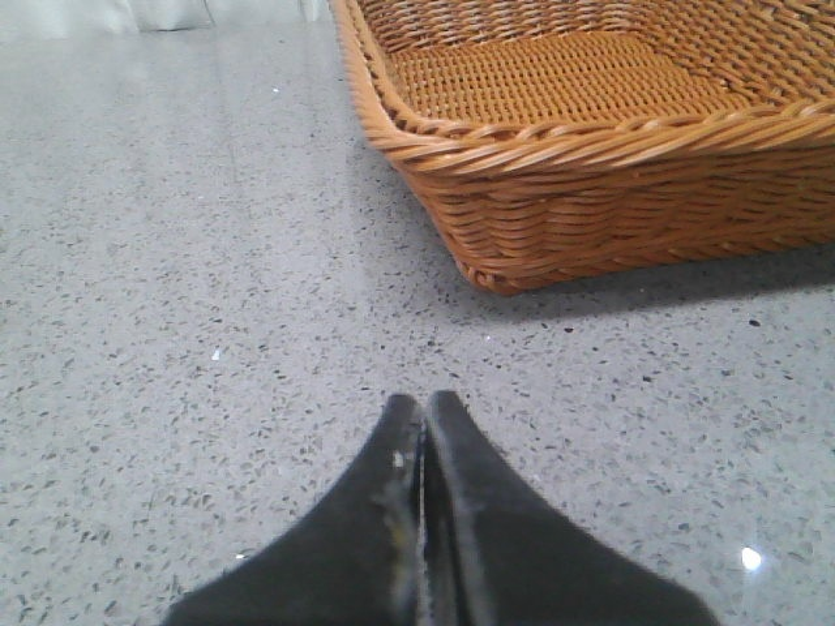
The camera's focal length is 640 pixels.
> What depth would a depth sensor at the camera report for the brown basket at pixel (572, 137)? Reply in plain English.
About 16.6 cm.
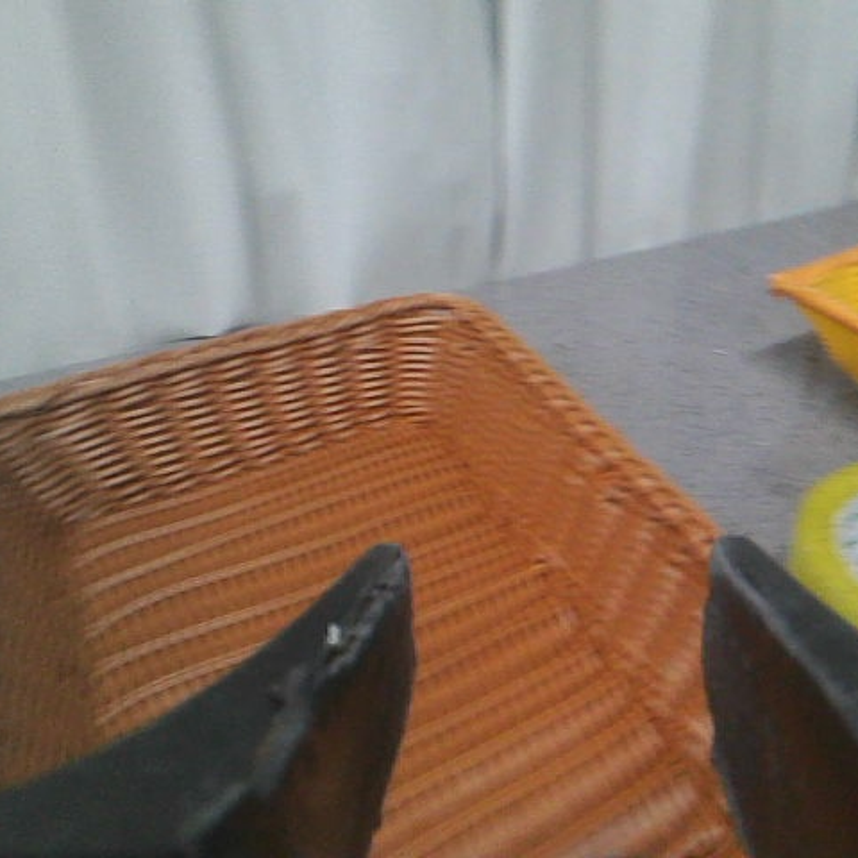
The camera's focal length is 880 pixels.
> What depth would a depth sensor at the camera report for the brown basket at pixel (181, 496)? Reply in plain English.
About 41.1 cm.
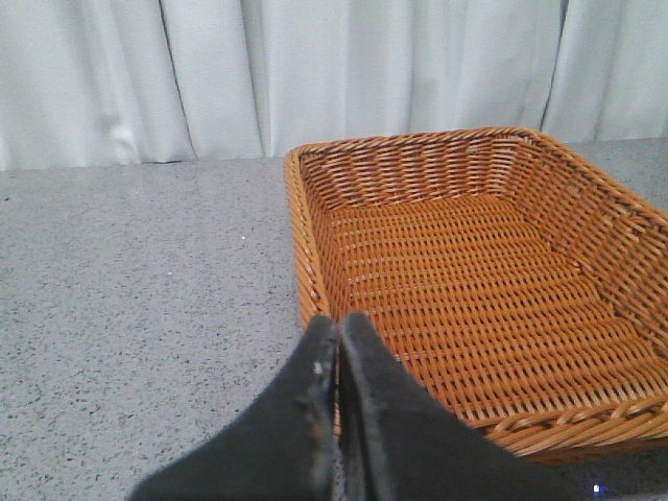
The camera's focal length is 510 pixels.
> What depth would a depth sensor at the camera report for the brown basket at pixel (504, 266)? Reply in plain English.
About 38.4 cm.
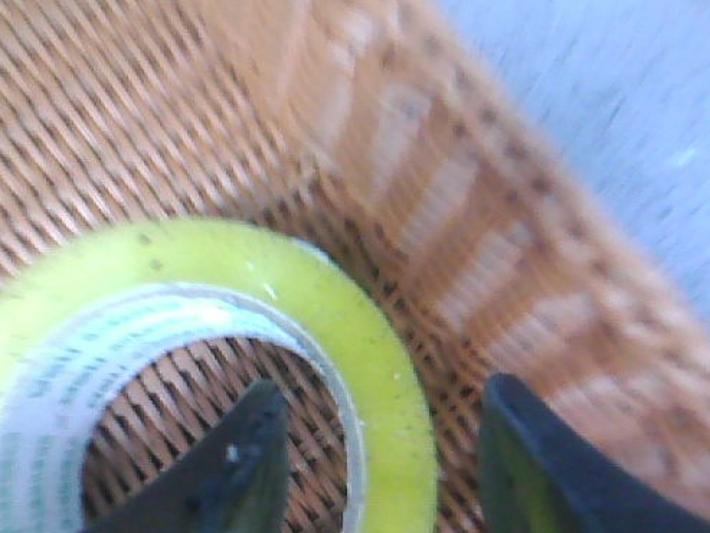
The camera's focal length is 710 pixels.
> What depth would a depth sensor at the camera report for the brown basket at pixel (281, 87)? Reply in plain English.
About 21.6 cm.
